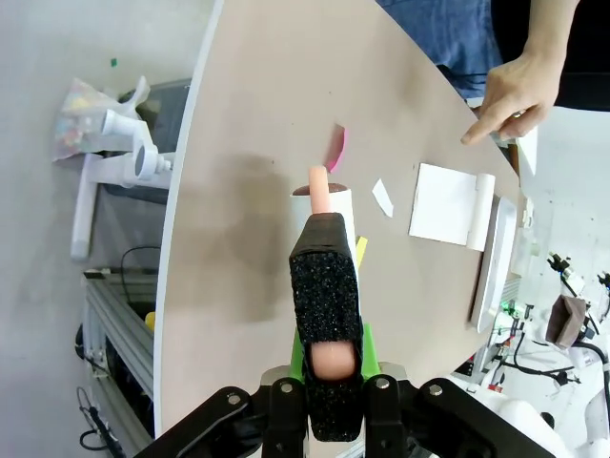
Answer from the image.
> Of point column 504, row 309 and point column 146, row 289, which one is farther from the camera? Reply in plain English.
Ranking point column 146, row 289 and point column 504, row 309 by depth, the farther comes out as point column 504, row 309.
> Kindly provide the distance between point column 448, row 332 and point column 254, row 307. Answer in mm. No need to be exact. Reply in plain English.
Straight-line distance, point column 448, row 332 to point column 254, row 307: 562 millimetres.
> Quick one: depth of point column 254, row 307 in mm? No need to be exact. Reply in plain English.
The estimated depth of point column 254, row 307 from the camera is 289 millimetres.
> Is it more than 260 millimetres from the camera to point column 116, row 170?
Yes.
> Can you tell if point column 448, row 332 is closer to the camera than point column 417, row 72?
No.
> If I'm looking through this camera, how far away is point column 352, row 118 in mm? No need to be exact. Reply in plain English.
Along the camera's viewing axis, point column 352, row 118 is 335 millimetres out.
